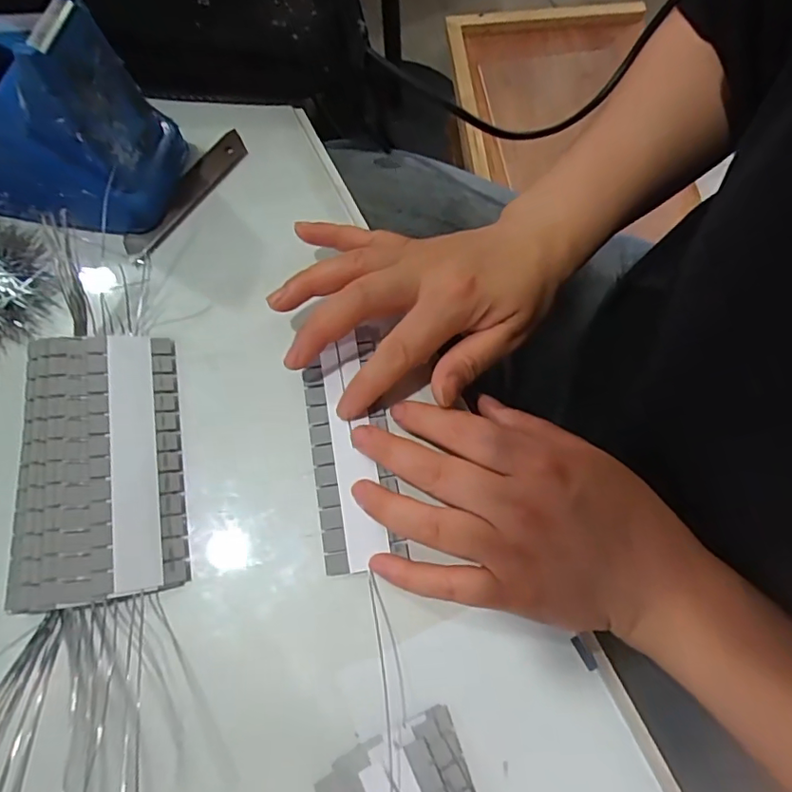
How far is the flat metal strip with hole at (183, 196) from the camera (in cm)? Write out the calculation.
Endpoints: (241, 138), (128, 255)
Physical size ≈ 9.7 cm
Apparent size = √((241 - 128)² + (255 - 138)²) = 163 px
Focal length ≈ 550 px
Depth = focal length × physical size / apparent size = 550 × 9.7 / 163 = 32.7 cm
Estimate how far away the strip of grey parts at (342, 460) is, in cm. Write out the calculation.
Endpoints: (331, 344), (367, 569)
Physical size ≈ 11.6 cm
Apparent size = √((367 - 331)² + (569 - 344)²) = 228 px
Depth = focal length × physical size / apparent size = 550 × 11.6 / 228 = 28.0 cm
